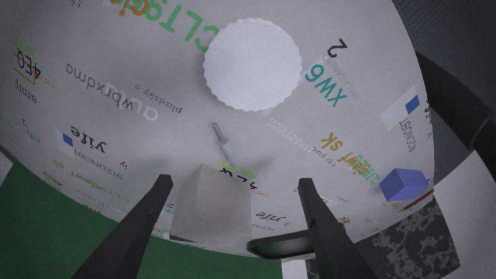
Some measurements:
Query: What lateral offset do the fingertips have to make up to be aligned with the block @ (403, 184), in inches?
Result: 8.0in right
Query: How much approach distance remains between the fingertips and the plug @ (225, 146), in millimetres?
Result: Approx. 30mm
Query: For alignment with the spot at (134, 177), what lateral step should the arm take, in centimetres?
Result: 12.2cm left
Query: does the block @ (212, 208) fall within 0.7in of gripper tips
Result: No
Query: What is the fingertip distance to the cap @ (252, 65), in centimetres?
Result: Approx. 7.3cm
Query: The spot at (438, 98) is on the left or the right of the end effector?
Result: Right
